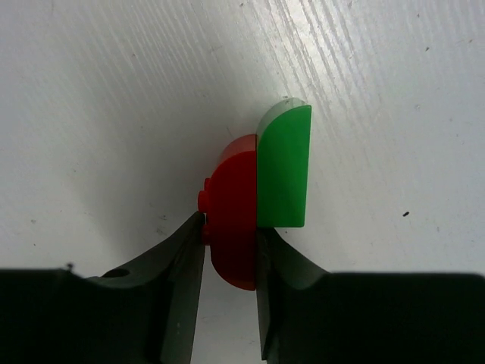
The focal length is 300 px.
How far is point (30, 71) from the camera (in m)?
0.129
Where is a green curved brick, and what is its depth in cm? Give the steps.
Location: (283, 130)
Edge pixels: (257, 161), (307, 164)
Span in pixels = √((307 - 257)² + (164 - 161)²) = 50 px
Physical span ≈ 1.8 cm
Distance = focal length · physical span / span in pixels = 300 · 1.8 / 50 = 10.8 cm
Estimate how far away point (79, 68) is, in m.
0.128
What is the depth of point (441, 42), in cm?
12.3
